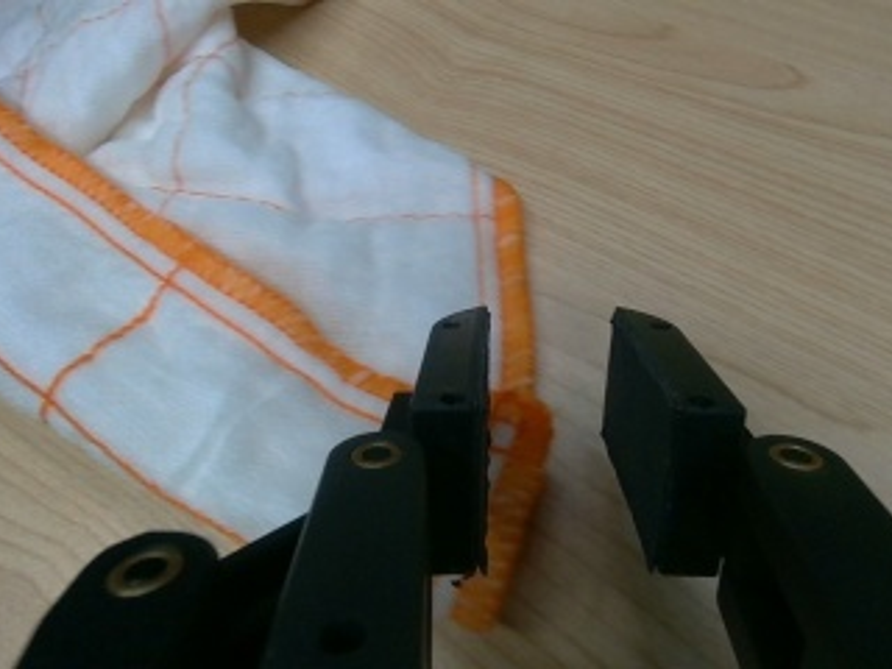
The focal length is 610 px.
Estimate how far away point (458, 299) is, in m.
0.144
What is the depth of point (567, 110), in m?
0.173
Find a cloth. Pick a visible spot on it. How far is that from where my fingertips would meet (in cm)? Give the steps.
Where the fingertips would meet: pixel (537, 369), depth ≈ 11.2 cm
Cloth: pixel (196, 243), depth ≈ 14.3 cm
Forward = object depth - fingertip depth = 14.3 - 11.2 = 3.1 cm
Right of the fingertips ≈ -7.8 cm
Down from the fingertips ≈ -2.8 cm
Total distance = √(forward² + right² + down²) = √(3.1² + (-7.8)² + (-2.8)²) = 8.8 cm
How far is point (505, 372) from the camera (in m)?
0.133
